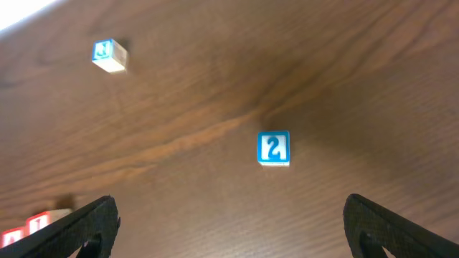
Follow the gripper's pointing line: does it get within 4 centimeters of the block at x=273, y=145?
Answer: No
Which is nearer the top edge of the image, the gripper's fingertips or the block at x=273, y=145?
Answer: The block at x=273, y=145 is nearer the top of the image than the gripper's fingertips.
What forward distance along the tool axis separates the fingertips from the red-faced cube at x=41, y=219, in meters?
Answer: Estimated 0.121 meters.
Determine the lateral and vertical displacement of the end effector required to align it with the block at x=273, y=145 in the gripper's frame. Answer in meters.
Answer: Go 0.042 meters right and 0.034 meters down.
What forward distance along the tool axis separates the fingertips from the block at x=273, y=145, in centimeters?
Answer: 11.8 centimeters forward.
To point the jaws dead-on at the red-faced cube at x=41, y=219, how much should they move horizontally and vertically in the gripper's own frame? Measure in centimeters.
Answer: You'd move 21.0 centimeters left and 13.1 centimeters down.
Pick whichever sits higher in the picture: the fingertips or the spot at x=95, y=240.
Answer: In the picture, the fingertips appear higher than the spot at x=95, y=240.
